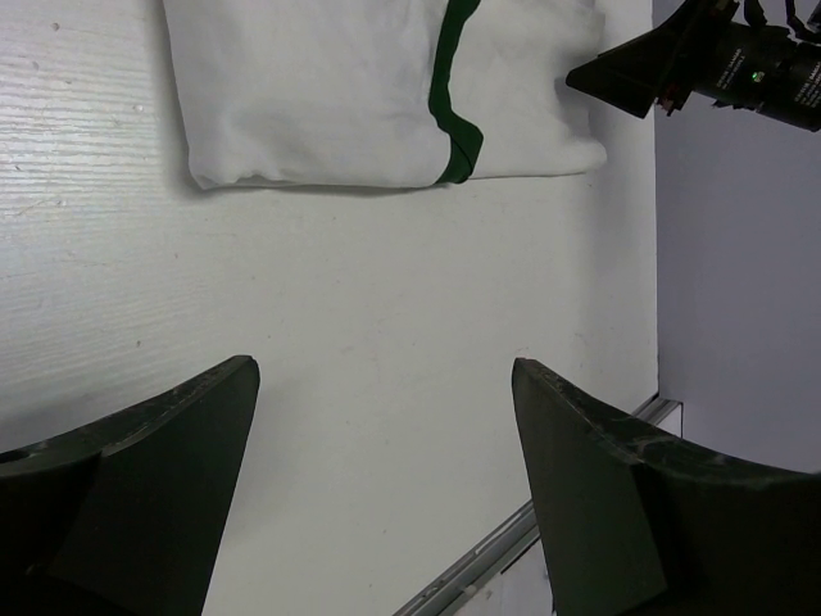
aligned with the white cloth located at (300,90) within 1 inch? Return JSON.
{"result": false}
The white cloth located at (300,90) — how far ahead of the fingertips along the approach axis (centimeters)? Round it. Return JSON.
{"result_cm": 15}
